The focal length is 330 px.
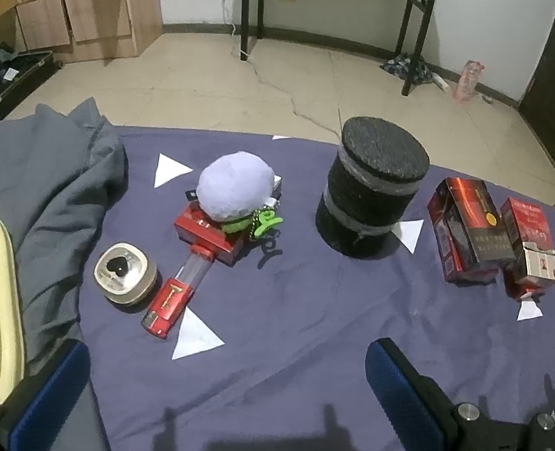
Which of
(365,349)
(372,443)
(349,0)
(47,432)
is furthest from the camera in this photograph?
(349,0)

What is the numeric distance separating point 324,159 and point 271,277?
13.6cm

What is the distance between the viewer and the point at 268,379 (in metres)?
0.195

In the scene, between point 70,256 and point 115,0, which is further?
point 115,0

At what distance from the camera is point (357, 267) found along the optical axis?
0.812 feet

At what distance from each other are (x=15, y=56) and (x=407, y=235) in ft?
6.026

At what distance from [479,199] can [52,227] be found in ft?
1.166

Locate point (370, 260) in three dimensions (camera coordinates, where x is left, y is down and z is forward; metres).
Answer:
(-0.074, 0.026, 0.252)

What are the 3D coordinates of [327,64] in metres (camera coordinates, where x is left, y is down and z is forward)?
(-0.262, -0.772, 1.441)

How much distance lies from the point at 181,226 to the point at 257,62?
1.361 m

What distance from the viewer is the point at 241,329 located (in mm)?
213

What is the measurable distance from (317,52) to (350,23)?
0.272 meters

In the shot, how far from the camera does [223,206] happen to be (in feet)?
0.722

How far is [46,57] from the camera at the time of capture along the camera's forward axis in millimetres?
1159

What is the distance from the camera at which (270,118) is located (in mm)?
1100

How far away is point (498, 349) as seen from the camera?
0.728ft

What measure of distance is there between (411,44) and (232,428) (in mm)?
1949

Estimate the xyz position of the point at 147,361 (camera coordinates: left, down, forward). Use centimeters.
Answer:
(8.4, 8.9, 19.0)

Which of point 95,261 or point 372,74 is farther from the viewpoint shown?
point 372,74

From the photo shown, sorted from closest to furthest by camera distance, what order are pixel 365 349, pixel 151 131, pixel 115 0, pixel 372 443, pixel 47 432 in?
1. pixel 47 432
2. pixel 372 443
3. pixel 365 349
4. pixel 151 131
5. pixel 115 0

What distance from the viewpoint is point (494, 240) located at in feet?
0.763

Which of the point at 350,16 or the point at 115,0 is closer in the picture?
the point at 115,0

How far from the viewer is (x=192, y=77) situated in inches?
48.83
